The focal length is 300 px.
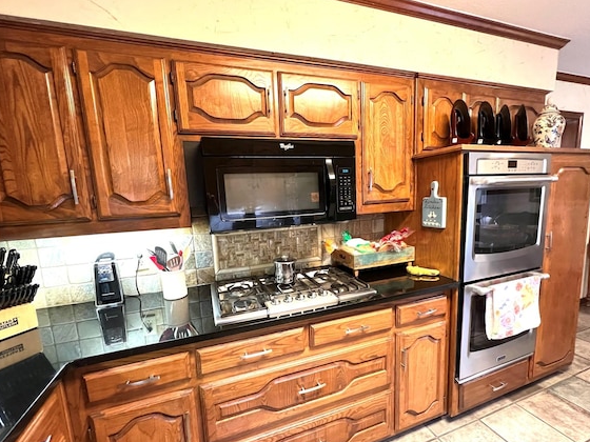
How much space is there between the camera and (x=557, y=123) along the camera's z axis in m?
1.87

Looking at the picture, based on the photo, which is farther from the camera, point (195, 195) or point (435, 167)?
point (435, 167)

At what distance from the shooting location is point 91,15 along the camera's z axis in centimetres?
120

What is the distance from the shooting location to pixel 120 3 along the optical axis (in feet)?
4.05

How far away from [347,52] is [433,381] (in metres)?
1.88

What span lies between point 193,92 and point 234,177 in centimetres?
42

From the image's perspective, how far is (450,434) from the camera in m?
1.70

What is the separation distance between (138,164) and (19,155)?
1.35 ft

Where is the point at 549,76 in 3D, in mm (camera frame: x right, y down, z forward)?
(1810, -1024, 2165)

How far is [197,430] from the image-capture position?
3.96ft

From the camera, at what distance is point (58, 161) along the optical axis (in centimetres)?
124

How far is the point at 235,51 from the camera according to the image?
1.43 meters

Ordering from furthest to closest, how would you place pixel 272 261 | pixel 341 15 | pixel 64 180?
pixel 272 261
pixel 341 15
pixel 64 180

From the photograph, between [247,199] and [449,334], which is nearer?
[247,199]

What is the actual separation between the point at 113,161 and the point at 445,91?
1870mm

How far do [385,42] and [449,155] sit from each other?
71 centimetres

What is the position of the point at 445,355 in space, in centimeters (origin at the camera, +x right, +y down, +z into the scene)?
(87, 78, 170)

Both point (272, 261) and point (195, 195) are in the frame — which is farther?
point (272, 261)

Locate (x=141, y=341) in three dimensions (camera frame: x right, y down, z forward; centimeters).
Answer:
(-57, 45, 111)

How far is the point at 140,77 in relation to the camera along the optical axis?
51.6 inches

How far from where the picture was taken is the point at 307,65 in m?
1.56

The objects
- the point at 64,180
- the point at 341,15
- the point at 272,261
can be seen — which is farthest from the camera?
the point at 272,261

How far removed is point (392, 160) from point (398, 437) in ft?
5.34
